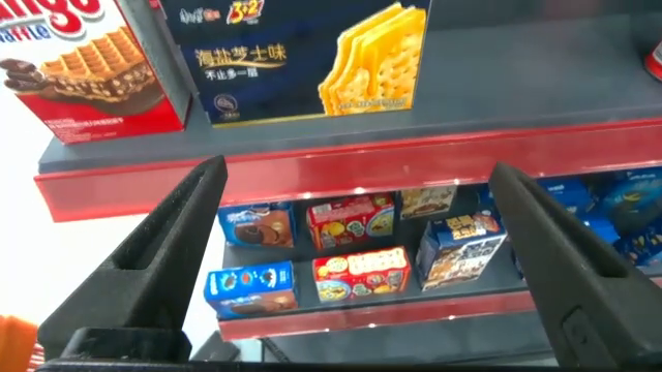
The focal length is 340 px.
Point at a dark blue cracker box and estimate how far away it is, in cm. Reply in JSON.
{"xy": [279, 67], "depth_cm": 22.3}
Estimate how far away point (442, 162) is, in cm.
25.8
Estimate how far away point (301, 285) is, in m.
0.60
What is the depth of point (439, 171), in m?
0.26
